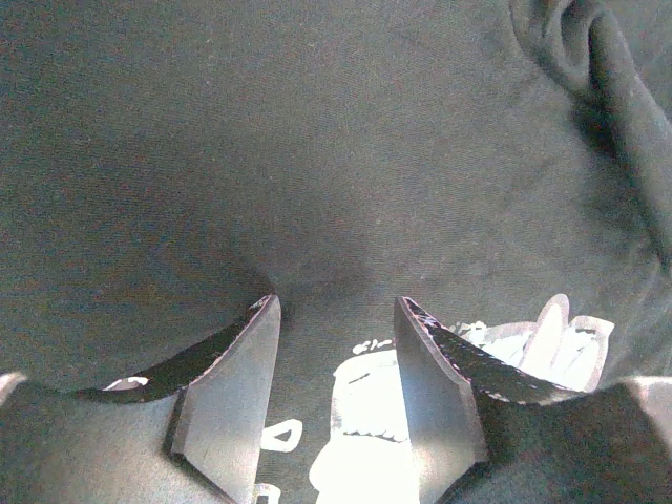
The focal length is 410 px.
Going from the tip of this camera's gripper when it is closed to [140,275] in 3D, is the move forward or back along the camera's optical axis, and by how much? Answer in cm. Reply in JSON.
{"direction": "back", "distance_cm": 2.6}

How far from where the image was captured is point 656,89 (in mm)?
206

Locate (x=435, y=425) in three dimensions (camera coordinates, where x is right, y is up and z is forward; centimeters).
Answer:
(2.1, -3.6, 8.8)

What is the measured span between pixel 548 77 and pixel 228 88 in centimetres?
13.1

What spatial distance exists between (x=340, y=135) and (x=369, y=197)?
0.99 inches

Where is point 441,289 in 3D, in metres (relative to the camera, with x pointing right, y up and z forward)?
(0.045, -0.013, 0.182)

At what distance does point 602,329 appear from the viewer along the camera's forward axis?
252mm

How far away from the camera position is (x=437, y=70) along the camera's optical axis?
0.15 metres

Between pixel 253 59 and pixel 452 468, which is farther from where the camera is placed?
pixel 253 59

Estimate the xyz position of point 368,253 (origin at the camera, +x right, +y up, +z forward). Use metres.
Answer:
(0.011, 0.002, 0.159)

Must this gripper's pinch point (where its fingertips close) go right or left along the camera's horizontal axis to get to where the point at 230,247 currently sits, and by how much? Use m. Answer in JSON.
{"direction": "left", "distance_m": 0.034}

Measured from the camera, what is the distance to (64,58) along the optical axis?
9.9 cm

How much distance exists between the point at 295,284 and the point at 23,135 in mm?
88

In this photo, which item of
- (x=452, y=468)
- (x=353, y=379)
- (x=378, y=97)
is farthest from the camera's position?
(x=353, y=379)

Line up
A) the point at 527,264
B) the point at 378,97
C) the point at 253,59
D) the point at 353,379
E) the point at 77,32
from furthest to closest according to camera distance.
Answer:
1. the point at 527,264
2. the point at 353,379
3. the point at 378,97
4. the point at 253,59
5. the point at 77,32

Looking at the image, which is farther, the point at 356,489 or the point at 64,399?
the point at 356,489

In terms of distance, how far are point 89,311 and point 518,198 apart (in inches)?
6.85

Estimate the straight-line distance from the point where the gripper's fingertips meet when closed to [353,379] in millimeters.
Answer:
42

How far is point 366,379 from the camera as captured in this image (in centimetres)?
17.7

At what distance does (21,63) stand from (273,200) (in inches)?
2.82

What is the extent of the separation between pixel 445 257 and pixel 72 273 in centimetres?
13.6

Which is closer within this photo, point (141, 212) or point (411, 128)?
point (141, 212)

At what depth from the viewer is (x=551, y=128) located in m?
0.18

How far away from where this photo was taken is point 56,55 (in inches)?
3.87

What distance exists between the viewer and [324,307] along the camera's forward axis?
6.19 inches

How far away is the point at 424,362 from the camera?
0.10 meters

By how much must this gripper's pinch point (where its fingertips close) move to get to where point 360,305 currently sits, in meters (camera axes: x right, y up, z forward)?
(0.010, -0.001, 0.015)
